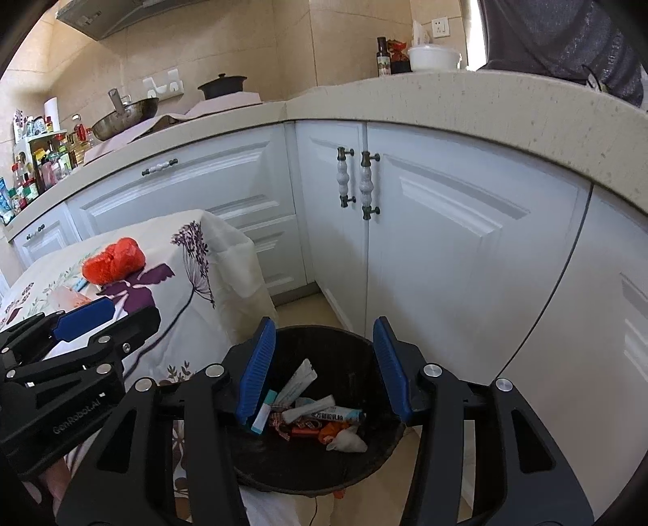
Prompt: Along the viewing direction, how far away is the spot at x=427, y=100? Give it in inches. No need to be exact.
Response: 8 inches.

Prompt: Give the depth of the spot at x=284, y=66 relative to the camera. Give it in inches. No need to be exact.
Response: 35 inches.

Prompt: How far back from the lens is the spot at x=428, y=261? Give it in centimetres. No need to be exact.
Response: 32 centimetres.

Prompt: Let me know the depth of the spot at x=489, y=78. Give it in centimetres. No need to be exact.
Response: 12 centimetres.

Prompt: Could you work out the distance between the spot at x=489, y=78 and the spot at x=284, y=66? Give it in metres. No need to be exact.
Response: 1.13 metres.

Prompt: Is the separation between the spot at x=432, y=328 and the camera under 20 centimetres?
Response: No.

